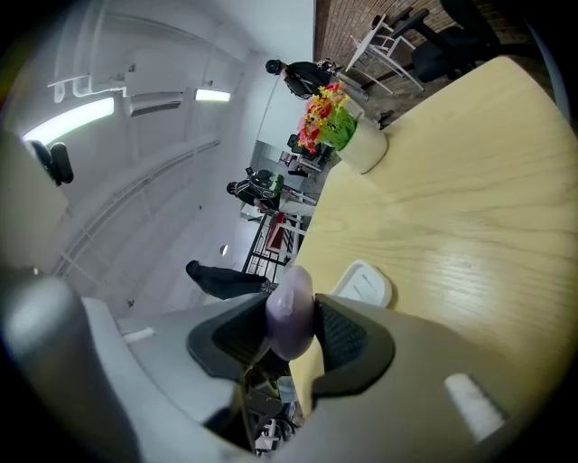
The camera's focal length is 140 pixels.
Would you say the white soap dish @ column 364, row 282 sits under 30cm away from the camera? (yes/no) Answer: Yes
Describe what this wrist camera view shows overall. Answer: A gripper with dark jaws holds a pale purple, rounded object over a light wooden table. On the table are a small white dish and a white pot of colourful flowers. The view is tilted, and behind the table is a large room with a white ceiling, lights, chairs and several people in dark clothes.
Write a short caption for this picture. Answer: Gripper holding a pale purple object above a wooden table
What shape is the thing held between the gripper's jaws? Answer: A rounded oval
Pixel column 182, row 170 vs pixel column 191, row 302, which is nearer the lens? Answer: Pixel column 182, row 170
